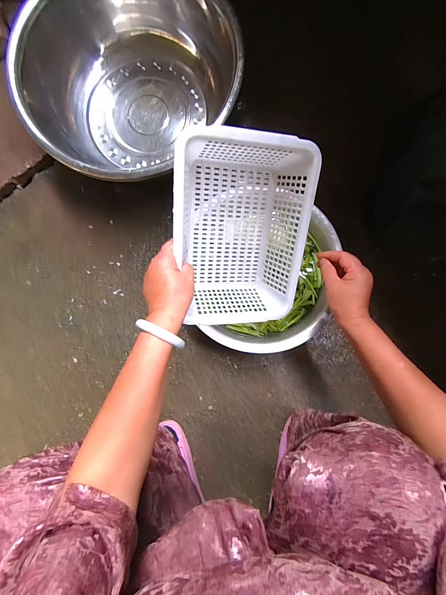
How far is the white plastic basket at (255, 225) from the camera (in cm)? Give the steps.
Endpoints: (244, 128), (244, 323)
True size ≈ 33.8 cm
Apparent size = 323 − 128 = 195 px
Focal length ≈ 270 px
Depth = focal length × true size ÷ apparent size = 270 × 33.8 ÷ 195 = 46.8 cm
